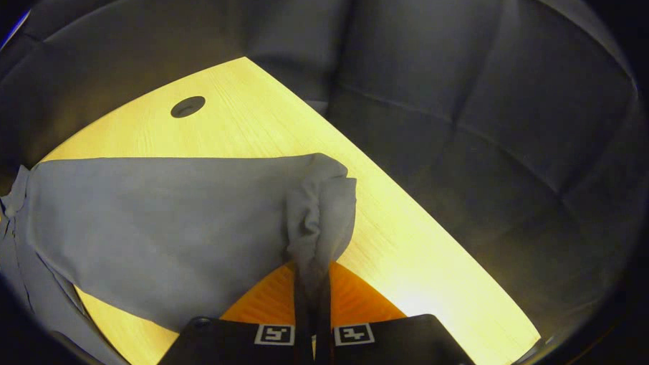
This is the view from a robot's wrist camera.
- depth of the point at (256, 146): 0.24 m.
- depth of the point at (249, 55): 0.40 m.
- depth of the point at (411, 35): 0.32 m.
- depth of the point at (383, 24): 0.33 m.
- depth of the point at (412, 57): 0.35 m.
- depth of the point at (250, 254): 0.17 m.
